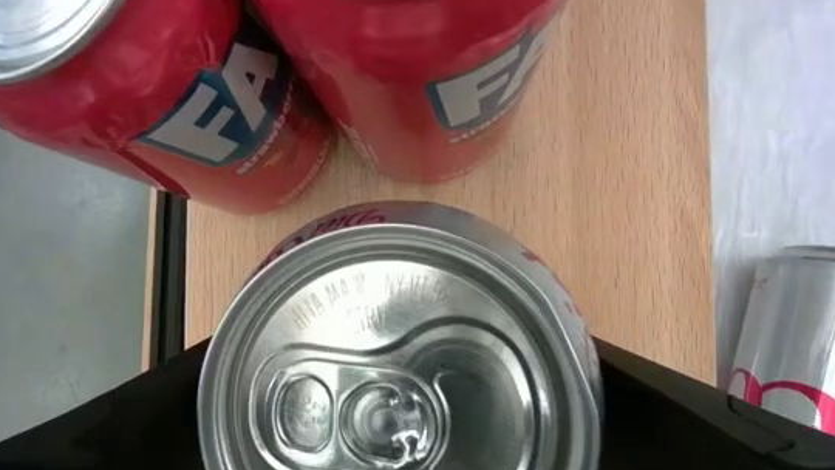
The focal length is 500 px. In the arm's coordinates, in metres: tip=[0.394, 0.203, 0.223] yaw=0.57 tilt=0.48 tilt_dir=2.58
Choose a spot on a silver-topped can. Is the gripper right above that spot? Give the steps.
Silver-topped can: pixel (398, 399)
Going straight down, the gripper lands at: (392, 351)
Gap right in the picture ≈ 0.005 m
Gap up in the picture ≈ -0.004 m
Picture right, in the arm's axes = (cos(yaw), sin(yaw)) = (cos(0.57), sin(0.57)) = (0.842, 0.540)
Picture up, in the arm's axes = (-sin(yaw), cos(yaw)) = (-0.540, 0.842)
Move = gap right × picture right + gap up × picture up = 0.005 × (0.842, 0.540) + (-0.004) × (-0.540, 0.842) = (0.006, -0.001) m
New position = tip + move = (0.394, 0.203) + (0.006, -0.001) = (0.400, 0.202) m
Length of the move = √(0.006² + (-0.001)²) = 0.006 m
Lined up (within 0.02 m)? 0.006 < 0.02, so yes
